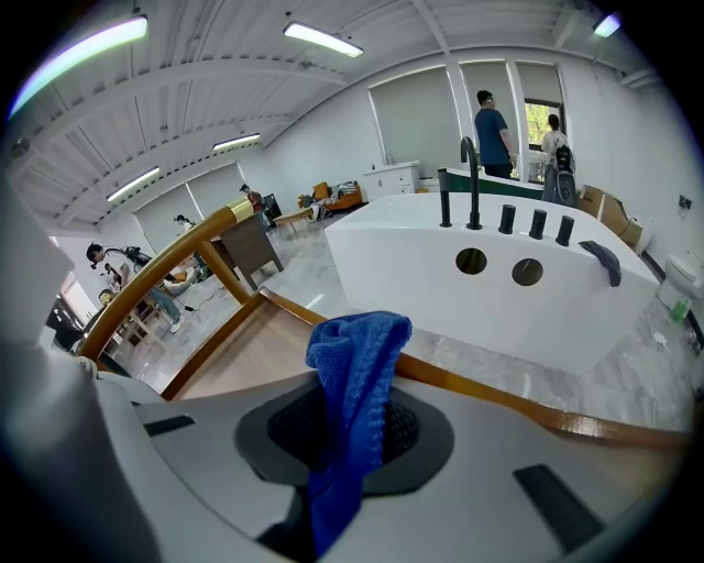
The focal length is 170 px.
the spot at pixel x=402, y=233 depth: 61 cm
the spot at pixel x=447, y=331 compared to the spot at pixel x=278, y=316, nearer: The spot at pixel x=278, y=316
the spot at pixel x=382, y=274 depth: 81 cm
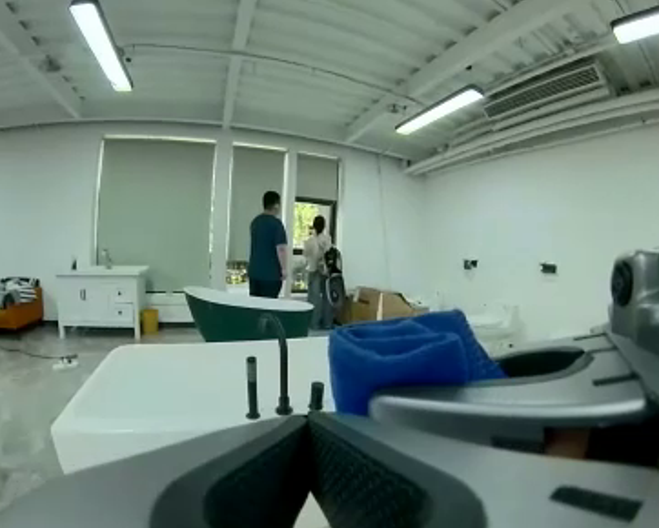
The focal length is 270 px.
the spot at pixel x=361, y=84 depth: 247 cm
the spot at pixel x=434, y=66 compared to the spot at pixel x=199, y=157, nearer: The spot at pixel x=434, y=66
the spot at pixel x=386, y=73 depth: 255 cm
